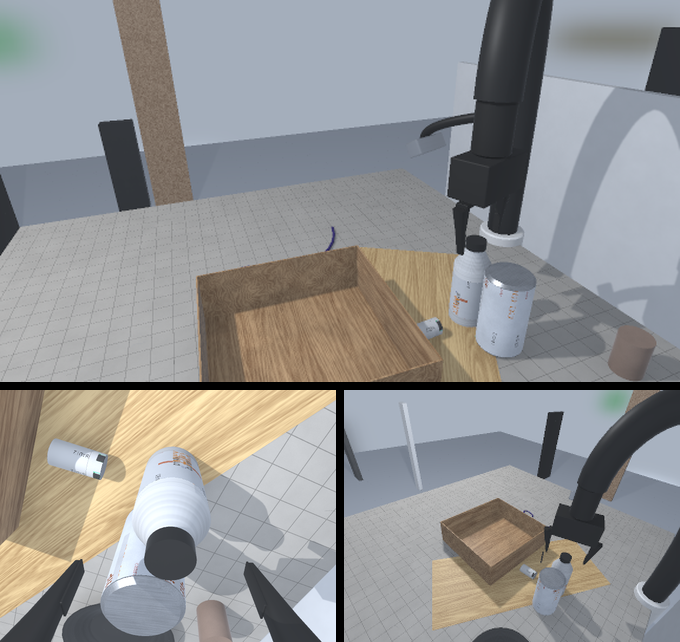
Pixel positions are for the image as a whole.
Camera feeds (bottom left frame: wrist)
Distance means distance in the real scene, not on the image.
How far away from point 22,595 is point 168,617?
0.883 ft

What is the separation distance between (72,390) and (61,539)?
0.17 m

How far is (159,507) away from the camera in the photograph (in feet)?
0.52

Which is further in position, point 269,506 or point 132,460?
point 269,506

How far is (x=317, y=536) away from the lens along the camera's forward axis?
0.987 ft

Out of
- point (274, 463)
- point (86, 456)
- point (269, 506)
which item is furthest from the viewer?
point (269, 506)

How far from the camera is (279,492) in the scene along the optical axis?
273 mm

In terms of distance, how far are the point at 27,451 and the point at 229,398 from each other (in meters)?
0.20

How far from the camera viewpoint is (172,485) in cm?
16.7

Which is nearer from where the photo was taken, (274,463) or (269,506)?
(274,463)

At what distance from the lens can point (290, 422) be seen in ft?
0.78

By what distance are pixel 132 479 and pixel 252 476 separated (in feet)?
0.41

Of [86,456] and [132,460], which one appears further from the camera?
[132,460]

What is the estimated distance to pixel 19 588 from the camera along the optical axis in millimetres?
355

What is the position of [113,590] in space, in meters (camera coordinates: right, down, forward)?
(-0.039, 0.054, 0.182)

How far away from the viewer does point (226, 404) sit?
0.23 metres

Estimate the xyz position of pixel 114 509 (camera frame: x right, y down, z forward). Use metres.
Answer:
(-0.060, -0.008, 0.288)

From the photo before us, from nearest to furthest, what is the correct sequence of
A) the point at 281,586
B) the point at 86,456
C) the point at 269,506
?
the point at 86,456
the point at 269,506
the point at 281,586

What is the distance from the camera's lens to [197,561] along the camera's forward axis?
32.4 cm

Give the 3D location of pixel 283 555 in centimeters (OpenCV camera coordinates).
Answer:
(14.4, 4.9, 31.6)

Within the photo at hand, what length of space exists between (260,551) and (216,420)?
169mm

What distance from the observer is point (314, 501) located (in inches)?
10.93

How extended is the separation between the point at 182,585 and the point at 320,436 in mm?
194
